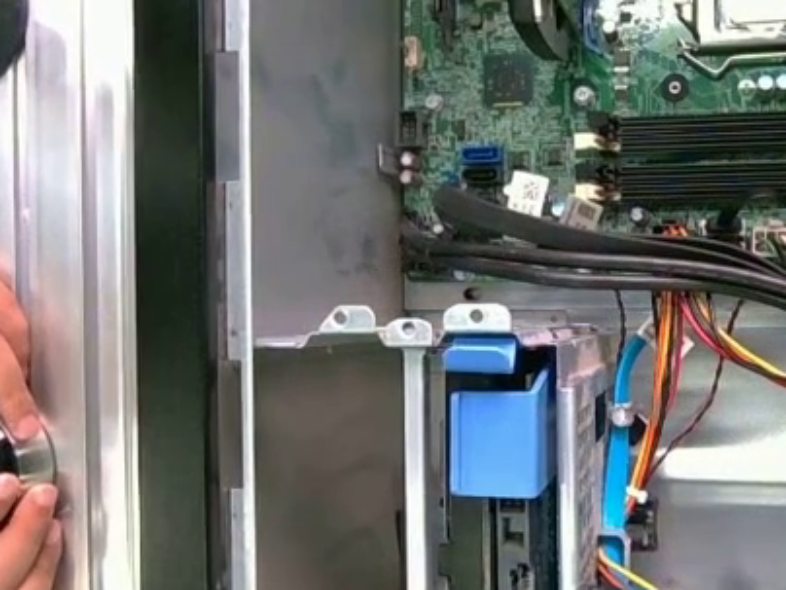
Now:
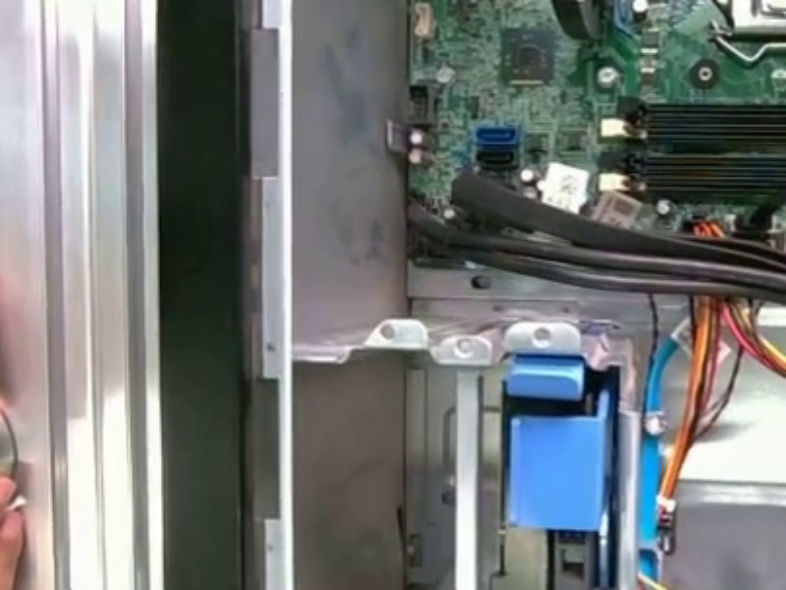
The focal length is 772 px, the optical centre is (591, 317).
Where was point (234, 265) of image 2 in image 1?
[199, 259]
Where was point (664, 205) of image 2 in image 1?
[638, 213]
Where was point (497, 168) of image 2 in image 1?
[482, 184]
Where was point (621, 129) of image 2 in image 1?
[593, 142]
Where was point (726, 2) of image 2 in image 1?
[692, 20]
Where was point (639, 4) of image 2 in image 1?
[608, 26]
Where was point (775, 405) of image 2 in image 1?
[761, 409]
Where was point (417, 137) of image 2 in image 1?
[407, 159]
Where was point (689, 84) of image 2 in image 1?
[660, 98]
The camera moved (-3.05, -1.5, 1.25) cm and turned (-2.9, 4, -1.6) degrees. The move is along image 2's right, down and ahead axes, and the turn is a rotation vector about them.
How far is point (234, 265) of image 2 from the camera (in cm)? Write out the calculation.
Match in image 1: (199, 259)
Lens distortion: small
Without the rotation = (199, 259) rotated by (2.9, -4, 1.6) degrees = (129, 204)
Shift in x = 129 - 234 = -105 px
Pixels from centre = 129 - 591 = -462 px
Depth = (focal length × move right - pixels from centre × move ahead) / shift = (772 × (-3.05) - (-462) × 1.25) / (-105) = (-2354.6 - (-577.5)) / (-105) = -1777.1 / (-105) = 16.9 cm
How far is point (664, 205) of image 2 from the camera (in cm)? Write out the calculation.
Match in image 1: (638, 213)
Lens distortion: small
Without the rotation = (638, 213) rotated by (2.9, -4, 1.6) degrees = (588, 174)
Shift in x = 588 - 664 = -76 px
Pixels from centre = 588 - 591 = -3 px
Depth = (focal length × move right - pixels from centre × move ahead) / shift = (772 × (-3.05) - (-3) × 1.25) / (-76) = (-2354.6 - (-3.75)) / (-76) = -2350.85 / (-76) = 30.9 cm
